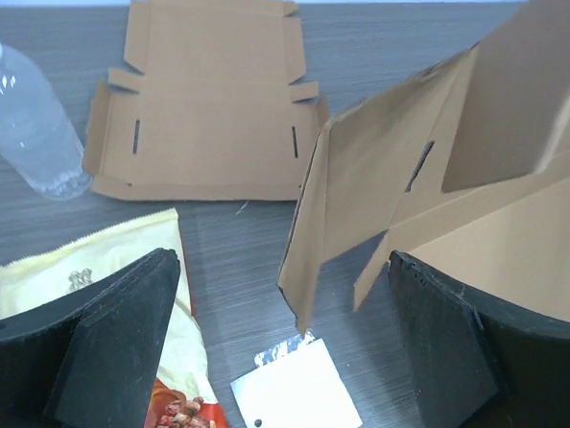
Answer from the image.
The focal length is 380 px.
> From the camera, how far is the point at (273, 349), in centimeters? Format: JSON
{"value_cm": 39.8}
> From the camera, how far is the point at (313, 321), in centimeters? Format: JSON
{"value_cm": 41.6}
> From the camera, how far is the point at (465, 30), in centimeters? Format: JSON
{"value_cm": 63.9}
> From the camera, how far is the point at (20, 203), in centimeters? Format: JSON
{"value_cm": 40.9}
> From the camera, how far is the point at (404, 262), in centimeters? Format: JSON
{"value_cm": 13.2}
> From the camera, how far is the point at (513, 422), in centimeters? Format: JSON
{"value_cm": 7.1}
